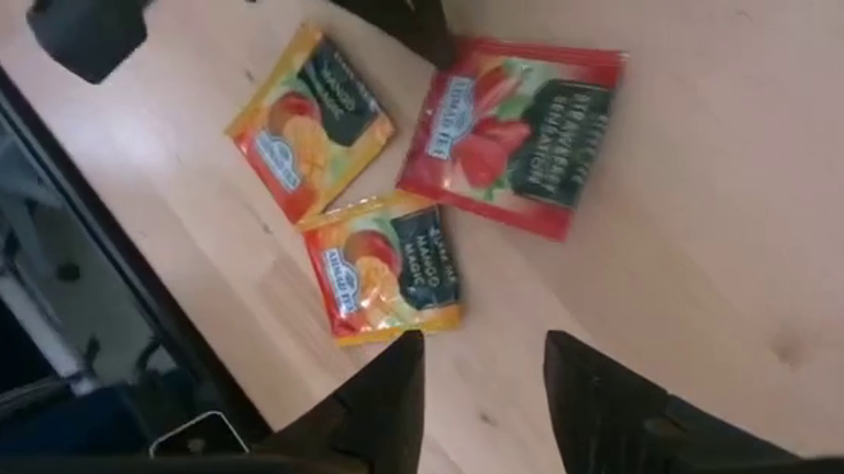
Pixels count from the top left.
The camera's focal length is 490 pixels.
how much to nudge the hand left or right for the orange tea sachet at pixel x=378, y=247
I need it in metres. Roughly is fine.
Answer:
Left 0.04 m
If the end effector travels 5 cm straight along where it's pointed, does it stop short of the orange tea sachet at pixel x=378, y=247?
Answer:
Yes
